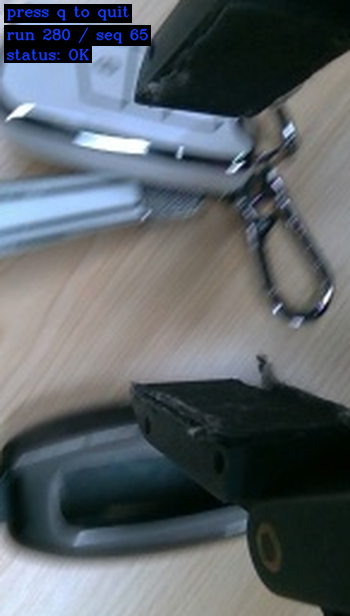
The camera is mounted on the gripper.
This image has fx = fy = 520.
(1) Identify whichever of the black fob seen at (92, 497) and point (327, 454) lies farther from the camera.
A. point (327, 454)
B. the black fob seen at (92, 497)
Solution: B
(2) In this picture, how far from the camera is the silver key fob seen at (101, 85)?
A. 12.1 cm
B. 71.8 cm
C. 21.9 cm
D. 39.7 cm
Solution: A
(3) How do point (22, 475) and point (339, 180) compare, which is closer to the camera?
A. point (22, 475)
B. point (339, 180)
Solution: A
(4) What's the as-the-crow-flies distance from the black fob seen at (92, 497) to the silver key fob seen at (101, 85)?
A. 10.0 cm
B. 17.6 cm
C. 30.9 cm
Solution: A
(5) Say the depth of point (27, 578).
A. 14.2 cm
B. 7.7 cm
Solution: A
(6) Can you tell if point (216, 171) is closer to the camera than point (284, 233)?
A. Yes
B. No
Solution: A
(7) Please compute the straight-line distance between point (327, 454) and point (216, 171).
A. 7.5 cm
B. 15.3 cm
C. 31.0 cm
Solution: A
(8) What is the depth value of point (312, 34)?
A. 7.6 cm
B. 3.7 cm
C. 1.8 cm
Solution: A
